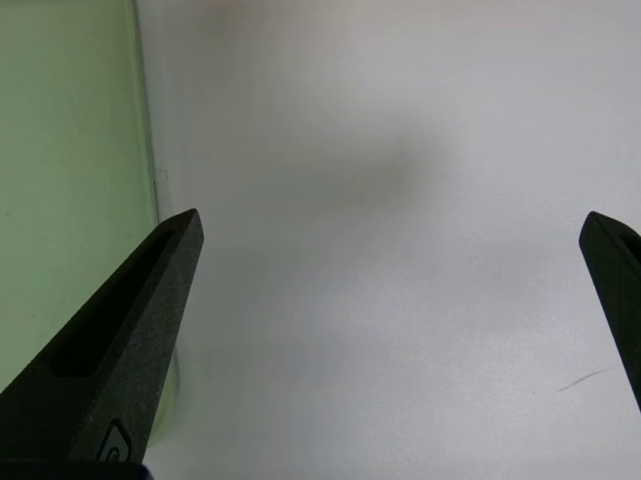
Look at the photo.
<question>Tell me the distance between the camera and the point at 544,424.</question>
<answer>roughly 0.235 metres</answer>
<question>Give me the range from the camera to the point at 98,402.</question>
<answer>roughly 0.065 metres</answer>
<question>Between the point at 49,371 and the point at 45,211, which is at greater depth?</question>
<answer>the point at 45,211</answer>
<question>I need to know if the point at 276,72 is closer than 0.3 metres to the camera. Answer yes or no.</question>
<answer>yes</answer>
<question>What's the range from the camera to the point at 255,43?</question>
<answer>roughly 0.243 metres</answer>
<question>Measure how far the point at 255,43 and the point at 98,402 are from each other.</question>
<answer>roughly 0.212 metres</answer>
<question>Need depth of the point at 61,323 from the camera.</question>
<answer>roughly 0.258 metres</answer>
